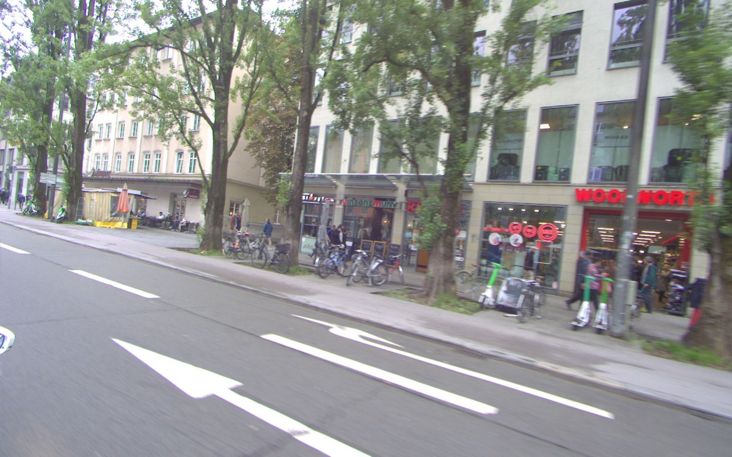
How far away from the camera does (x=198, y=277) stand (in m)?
10.2

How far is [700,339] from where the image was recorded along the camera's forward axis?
728 cm

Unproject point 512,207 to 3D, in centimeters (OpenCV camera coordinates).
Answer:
(625, -129, 1620)

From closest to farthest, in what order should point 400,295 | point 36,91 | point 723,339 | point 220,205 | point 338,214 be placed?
point 723,339
point 400,295
point 220,205
point 338,214
point 36,91

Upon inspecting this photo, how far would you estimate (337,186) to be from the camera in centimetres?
2087

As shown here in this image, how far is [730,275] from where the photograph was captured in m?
6.92

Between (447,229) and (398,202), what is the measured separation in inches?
341

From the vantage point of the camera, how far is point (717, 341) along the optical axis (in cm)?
700

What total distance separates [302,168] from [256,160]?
62.2 ft

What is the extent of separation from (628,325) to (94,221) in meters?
27.7

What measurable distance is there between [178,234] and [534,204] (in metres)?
21.6

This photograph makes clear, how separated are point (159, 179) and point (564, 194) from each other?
30.1 meters

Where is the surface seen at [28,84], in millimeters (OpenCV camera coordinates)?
(-22968, -10029, 25430)

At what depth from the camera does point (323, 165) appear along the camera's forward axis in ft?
71.3

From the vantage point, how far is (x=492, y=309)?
383 inches

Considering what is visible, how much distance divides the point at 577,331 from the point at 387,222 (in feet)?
52.5

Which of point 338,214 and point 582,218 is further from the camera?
point 338,214

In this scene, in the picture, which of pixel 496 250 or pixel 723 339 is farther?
pixel 496 250

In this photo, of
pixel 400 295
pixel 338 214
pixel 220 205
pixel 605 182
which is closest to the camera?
pixel 400 295

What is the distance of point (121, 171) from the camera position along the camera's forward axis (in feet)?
115

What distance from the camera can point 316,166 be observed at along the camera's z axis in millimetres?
21929

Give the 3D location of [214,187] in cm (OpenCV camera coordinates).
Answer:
(-647, -207, 1584)

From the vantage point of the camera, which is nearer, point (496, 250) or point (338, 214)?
point (496, 250)
